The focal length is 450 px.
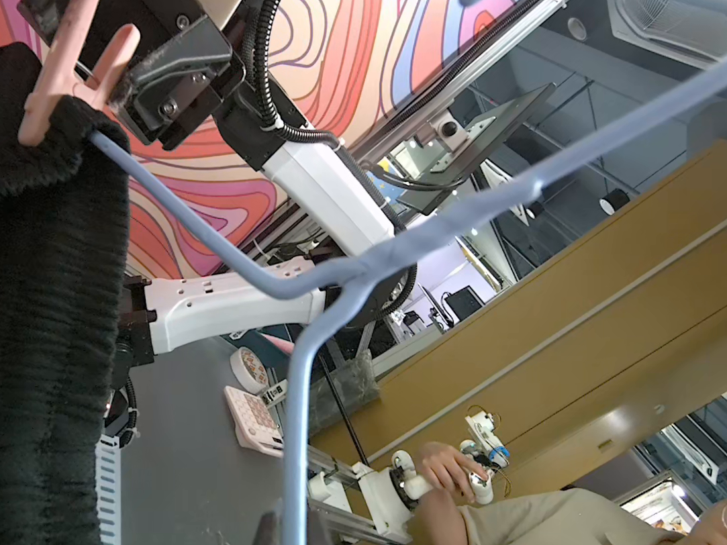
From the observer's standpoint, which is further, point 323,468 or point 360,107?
point 323,468

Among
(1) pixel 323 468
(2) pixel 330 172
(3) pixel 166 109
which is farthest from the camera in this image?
(1) pixel 323 468

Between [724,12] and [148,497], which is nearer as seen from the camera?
[148,497]

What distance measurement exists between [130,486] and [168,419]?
12.8cm

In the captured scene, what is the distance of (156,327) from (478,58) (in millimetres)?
636

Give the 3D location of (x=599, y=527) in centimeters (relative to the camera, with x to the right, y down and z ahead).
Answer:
(42.4, 44.4, 91.1)

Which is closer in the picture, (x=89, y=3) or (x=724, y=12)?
(x=89, y=3)

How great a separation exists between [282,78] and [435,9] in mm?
251

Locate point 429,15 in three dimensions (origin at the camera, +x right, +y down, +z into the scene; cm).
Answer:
(9.1, -36.2, 71.6)

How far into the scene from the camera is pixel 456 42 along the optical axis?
0.767m

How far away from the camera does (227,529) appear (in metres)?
0.562

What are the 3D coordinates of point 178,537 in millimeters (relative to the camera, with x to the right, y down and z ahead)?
(-214, 288, 482)

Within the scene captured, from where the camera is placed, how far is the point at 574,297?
244.8 centimetres

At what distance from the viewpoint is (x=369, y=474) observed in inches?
40.10

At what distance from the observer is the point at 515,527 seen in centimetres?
95.2

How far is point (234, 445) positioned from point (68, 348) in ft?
2.090

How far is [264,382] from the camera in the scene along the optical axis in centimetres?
89.9

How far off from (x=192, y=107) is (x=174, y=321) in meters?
0.242

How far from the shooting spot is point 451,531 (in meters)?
0.940

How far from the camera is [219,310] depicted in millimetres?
458

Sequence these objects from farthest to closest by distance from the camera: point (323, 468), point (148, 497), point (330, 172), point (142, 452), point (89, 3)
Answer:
point (323, 468), point (142, 452), point (148, 497), point (330, 172), point (89, 3)

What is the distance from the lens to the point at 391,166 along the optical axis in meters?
0.818

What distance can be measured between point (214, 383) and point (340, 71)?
52.7 centimetres
